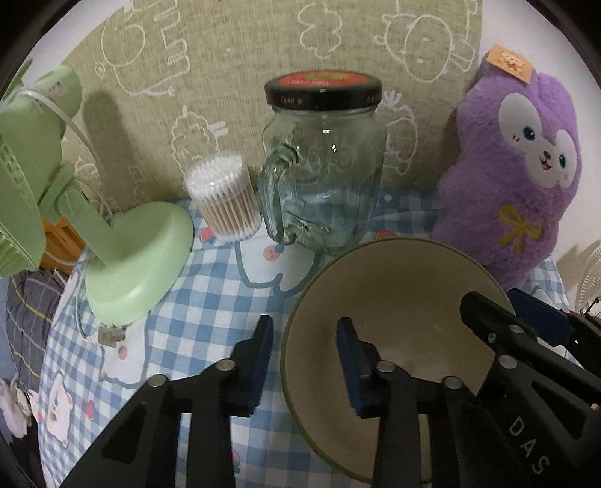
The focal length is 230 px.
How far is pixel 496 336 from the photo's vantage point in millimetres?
73

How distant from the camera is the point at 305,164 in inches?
5.05

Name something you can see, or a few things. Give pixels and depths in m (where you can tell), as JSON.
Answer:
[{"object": "tabletop", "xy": [210, 300], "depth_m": 0.186}, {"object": "green fan", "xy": [124, 255], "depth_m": 0.199}, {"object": "bowl", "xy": [394, 300], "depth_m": 0.135}, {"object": "glass jar", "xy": [322, 161]}, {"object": "cotton swab tub", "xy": [225, 195], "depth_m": 0.177}]

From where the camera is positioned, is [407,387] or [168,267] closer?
[407,387]

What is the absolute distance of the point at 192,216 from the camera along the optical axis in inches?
9.82

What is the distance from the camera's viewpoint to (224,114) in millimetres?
181

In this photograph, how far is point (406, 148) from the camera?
0.197 meters

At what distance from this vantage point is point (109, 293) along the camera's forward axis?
0.177 meters

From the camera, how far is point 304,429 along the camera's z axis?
0.073m

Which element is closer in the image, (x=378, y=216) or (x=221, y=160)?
(x=221, y=160)

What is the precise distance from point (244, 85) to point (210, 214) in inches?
4.91

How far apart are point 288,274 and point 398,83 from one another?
0.652ft

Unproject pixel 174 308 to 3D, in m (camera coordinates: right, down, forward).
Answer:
(-0.117, 0.042, 0.184)

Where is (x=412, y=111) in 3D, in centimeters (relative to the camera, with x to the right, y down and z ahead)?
(10.1, -14.0, 16.3)

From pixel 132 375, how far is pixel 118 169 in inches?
10.42

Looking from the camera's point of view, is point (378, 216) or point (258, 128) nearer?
point (258, 128)

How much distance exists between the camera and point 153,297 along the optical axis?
0.186m

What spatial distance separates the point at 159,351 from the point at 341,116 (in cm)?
21.9
